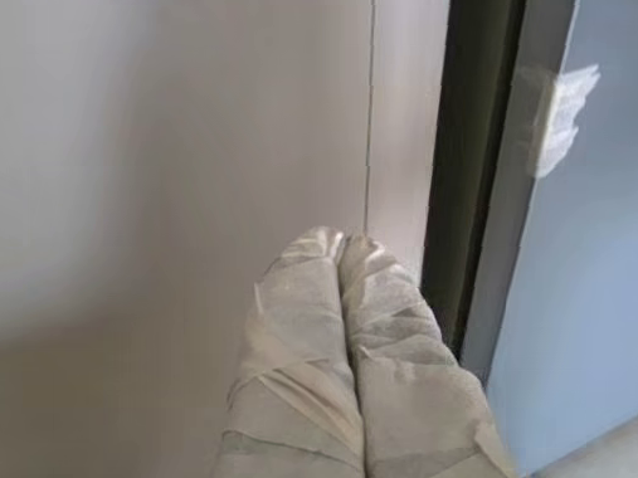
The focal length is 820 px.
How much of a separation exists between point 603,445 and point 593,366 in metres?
0.259

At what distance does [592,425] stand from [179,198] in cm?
75.2

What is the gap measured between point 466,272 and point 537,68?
25.7 cm

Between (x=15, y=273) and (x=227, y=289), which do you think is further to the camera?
(x=227, y=289)

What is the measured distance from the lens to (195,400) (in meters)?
0.800

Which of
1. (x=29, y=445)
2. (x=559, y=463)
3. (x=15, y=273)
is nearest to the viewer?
(x=15, y=273)

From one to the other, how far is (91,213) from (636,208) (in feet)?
1.668

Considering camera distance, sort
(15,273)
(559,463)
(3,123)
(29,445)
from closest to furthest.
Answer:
1. (3,123)
2. (15,273)
3. (29,445)
4. (559,463)

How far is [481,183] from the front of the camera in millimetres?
779

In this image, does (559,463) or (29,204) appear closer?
(29,204)

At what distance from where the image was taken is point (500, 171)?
0.743m

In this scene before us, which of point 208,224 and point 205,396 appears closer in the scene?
point 208,224

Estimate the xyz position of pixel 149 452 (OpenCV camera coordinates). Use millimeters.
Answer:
(-173, 211, 815)

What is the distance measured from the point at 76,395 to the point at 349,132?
0.321 m

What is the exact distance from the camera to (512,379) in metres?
0.923

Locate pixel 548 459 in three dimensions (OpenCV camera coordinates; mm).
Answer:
(303, 298, 1144)

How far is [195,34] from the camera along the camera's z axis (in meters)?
0.553

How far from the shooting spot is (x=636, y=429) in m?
1.234

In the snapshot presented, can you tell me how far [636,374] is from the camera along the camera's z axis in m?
1.096

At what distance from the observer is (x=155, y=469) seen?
0.840 metres

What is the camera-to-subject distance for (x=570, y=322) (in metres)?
0.904

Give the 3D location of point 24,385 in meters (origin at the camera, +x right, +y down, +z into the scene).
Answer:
(-0.244, 0.119, 0.667)

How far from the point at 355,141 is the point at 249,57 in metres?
0.140
